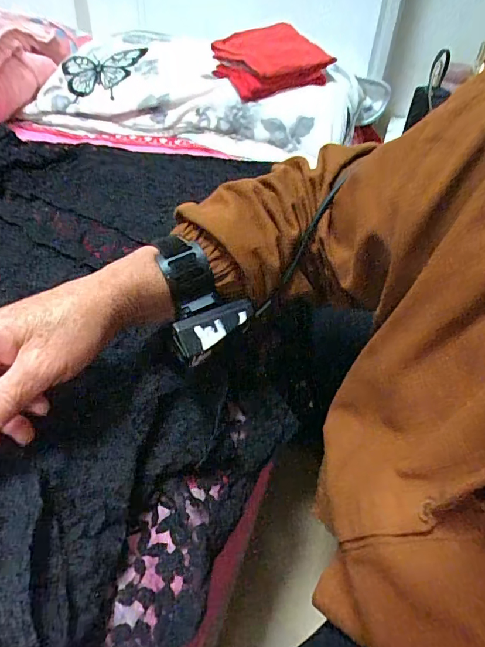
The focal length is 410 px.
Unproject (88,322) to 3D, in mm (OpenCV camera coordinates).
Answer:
(-104, -1, 280)

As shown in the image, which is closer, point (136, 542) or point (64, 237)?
point (136, 542)

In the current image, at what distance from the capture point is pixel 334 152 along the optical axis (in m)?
0.342

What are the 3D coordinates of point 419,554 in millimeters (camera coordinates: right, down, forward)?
(99, 129, 232)

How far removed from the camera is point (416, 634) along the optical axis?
22.4 cm

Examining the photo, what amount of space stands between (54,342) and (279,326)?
19.5 centimetres

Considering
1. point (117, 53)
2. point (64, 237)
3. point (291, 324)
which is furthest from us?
point (117, 53)

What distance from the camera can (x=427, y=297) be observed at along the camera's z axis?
249 mm

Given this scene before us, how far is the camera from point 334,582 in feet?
1.203

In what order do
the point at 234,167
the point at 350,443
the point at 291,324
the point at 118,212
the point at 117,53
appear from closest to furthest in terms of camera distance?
1. the point at 350,443
2. the point at 291,324
3. the point at 118,212
4. the point at 234,167
5. the point at 117,53

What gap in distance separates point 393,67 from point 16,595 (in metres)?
1.015

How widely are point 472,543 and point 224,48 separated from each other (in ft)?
2.614

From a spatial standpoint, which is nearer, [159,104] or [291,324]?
[291,324]

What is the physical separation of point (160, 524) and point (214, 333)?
149mm

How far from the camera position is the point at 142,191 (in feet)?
2.097

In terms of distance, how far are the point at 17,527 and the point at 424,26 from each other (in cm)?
104.2

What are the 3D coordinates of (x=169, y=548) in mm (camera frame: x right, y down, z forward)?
(-53, 165, 304)

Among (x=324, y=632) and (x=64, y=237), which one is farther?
(x=64, y=237)

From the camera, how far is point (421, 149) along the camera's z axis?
0.255m

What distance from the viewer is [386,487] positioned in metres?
0.269

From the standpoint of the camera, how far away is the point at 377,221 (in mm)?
280

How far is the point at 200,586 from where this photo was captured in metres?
0.294
